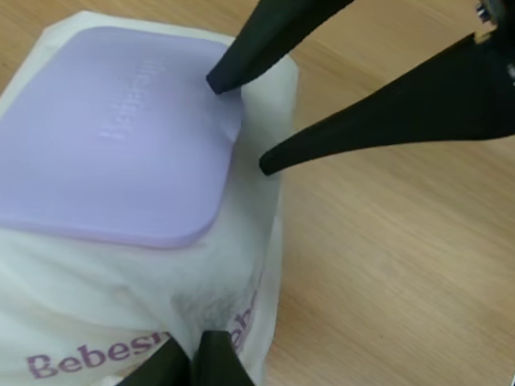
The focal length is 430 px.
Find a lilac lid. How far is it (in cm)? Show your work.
Location: (102, 134)
Endpoints: (0, 118), (231, 151)
Apparent span = √((231 − 0)² + (151 − 118)²) = 233 px
Physical span ≈ 7.1 cm
Distance from the camera = focal length × physical span ÷ apparent span = 430 × 7.1 ÷ 233 = 13.1 cm
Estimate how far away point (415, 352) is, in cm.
22.6
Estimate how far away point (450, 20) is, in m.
0.318
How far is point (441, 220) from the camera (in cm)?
25.6
